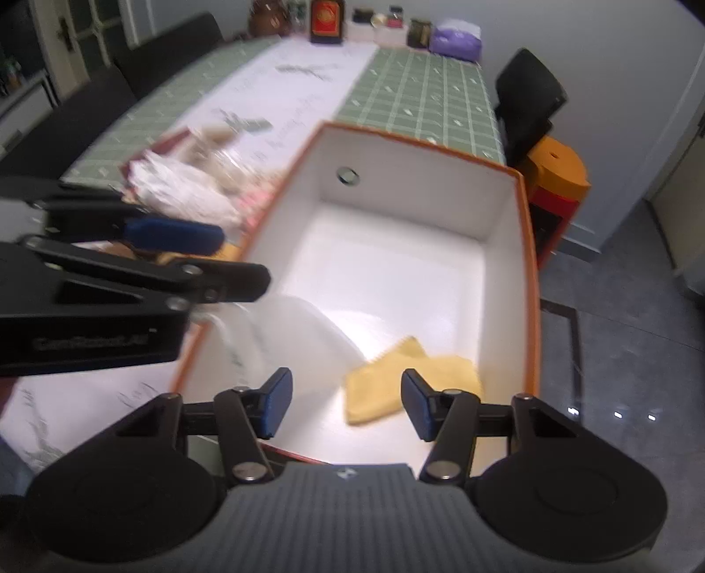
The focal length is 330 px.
> Find the yellow cloth and give the pixel.
(383,383)
> I want to know how far pixel (345,385) is from the camera. Answer in cm.
29.3 centimetres
> What is the Euclidean distance between pixel (224,56) and pixel (247,68)? Answer in cm.
17.4 centimetres
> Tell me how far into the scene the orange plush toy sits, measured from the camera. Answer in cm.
Not found
